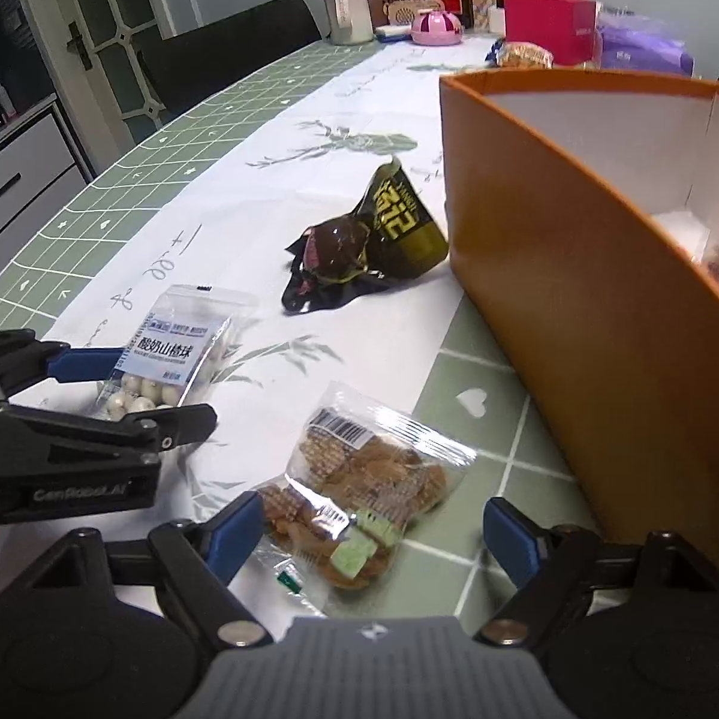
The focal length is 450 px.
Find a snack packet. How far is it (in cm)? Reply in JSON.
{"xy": [387, 242], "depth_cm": 23.4}
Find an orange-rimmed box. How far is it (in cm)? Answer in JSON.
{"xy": [680, 421], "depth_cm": 9.8}
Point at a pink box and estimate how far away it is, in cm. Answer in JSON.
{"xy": [569, 42], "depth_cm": 46.4}
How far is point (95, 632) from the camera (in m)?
0.05
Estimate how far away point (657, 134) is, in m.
0.21
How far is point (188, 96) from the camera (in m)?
0.61
